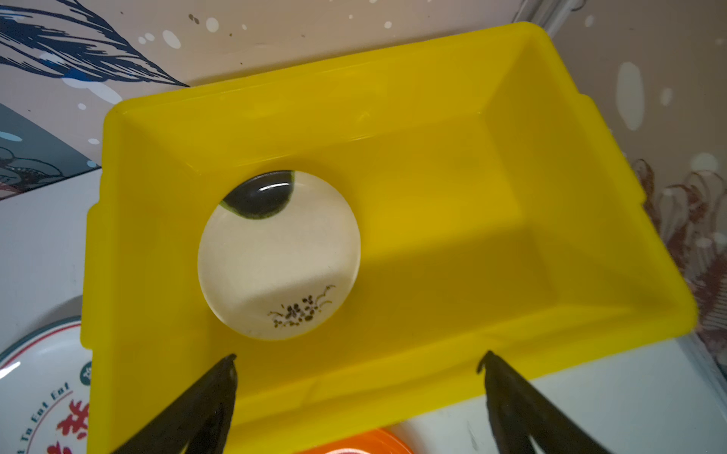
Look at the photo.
Query: How far left/right must the TCP travel to sit in line with the yellow plastic bin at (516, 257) in centimeters?
Result: 16 to the right
Query: Determine the displacement, expressed in the gripper frame, that brings the fingertips to the round glossy orange plate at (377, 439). In centimeters, please.
Result: 1 to the right, then 15 down, then 5 forward
Query: How far back from the lens is the yellow plastic bin in centimeters? Just the number.
Result: 26
